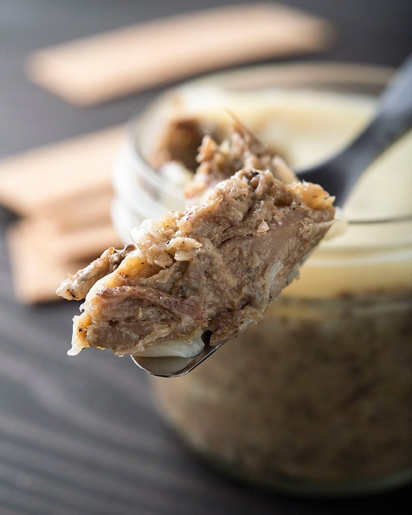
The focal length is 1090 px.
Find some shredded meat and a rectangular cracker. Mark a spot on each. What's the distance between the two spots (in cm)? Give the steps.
Shredded meat: pixel (202, 265), depth: about 18.2 cm
Rectangular cracker: pixel (174, 50), depth: about 41.3 cm
Gap in the image plane: about 8.0 cm
Depth gap = 41.3 - 18.2 = 23.1 cm
Straight-line distance = sqrt(gap in the image plane^2 + depth gap^2) = sqrt(8.0^2 + 23.1^2) = 24.4 cm
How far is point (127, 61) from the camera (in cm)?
40.6
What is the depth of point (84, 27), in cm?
45.4
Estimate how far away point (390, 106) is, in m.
0.234
